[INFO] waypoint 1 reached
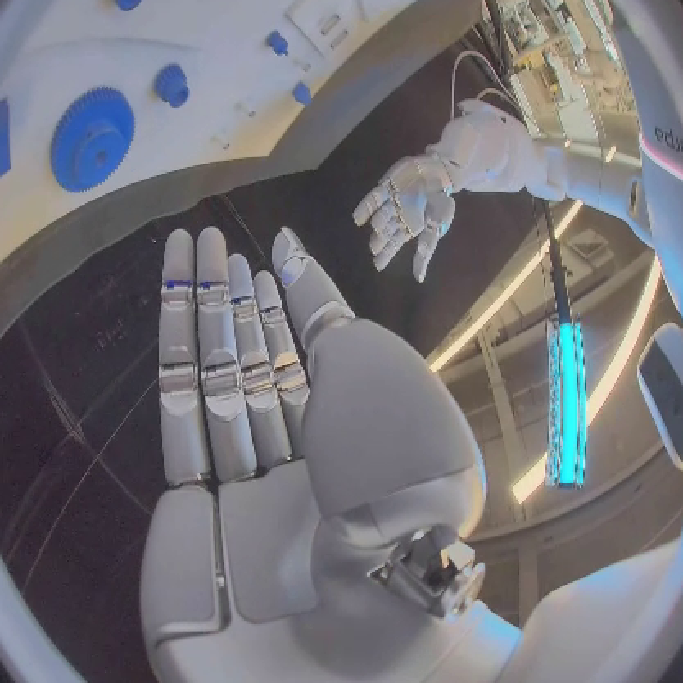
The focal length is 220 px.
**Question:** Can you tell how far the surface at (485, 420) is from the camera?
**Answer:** About 2.42 m.

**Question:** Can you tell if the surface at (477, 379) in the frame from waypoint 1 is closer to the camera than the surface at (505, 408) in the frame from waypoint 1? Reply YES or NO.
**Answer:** NO.

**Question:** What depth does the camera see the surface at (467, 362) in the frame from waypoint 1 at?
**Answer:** It's about 2.89 m away.

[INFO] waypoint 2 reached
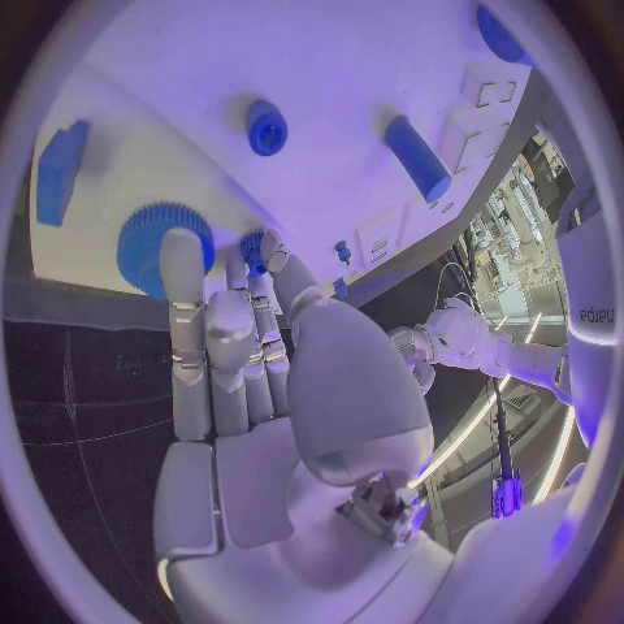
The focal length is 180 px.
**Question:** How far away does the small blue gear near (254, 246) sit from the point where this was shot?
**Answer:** It's 0.11 m away.

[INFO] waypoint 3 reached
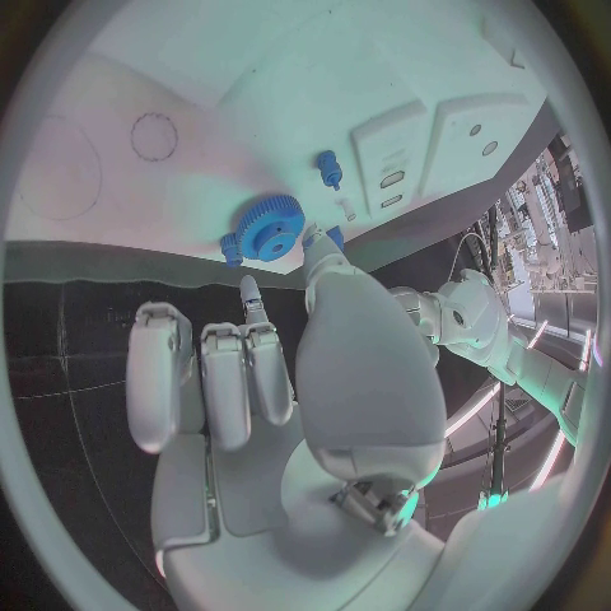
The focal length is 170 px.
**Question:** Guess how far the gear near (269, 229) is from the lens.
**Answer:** Roughly 0.13 m.

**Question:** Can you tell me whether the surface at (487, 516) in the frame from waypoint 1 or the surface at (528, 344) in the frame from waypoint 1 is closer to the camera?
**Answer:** The nearer one is the surface at (487, 516) in the frame from waypoint 1.

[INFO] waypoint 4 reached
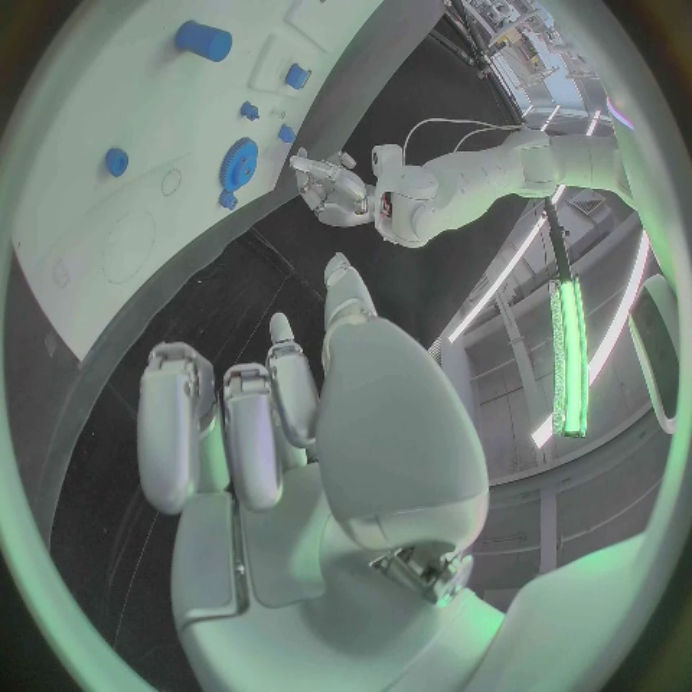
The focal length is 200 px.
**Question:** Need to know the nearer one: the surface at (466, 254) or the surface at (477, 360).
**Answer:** The surface at (466, 254), it seems.

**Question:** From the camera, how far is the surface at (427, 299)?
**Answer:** The surface at (427, 299) sits about 1.21 m away.

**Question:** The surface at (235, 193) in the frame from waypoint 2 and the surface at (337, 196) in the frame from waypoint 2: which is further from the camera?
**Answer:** I'd go with the surface at (337, 196) in the frame from waypoint 2.

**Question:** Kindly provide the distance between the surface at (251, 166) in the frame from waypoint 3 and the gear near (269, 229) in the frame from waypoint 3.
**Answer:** roughly 0.04 m

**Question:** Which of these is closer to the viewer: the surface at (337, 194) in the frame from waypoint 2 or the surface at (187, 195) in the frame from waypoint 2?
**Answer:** It looks like the surface at (187, 195) in the frame from waypoint 2 is nearer.

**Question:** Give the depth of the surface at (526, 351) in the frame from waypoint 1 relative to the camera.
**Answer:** Approximately 2.40 m.

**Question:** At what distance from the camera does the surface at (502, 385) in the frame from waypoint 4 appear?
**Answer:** The surface at (502, 385) in the frame from waypoint 4 sits about 2.12 m away.

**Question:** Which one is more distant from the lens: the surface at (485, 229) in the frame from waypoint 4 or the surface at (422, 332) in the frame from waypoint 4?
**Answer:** The surface at (422, 332) in the frame from waypoint 4 is more distant.

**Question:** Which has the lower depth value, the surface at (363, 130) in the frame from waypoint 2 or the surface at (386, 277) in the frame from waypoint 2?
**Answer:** The surface at (363, 130) in the frame from waypoint 2 is closer to the camera.

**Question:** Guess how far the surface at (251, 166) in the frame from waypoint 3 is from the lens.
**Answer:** Depth: 0.09 m.

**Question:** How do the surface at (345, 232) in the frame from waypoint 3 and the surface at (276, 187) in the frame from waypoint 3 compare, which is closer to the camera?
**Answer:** It looks like the surface at (276, 187) in the frame from waypoint 3 is nearer.

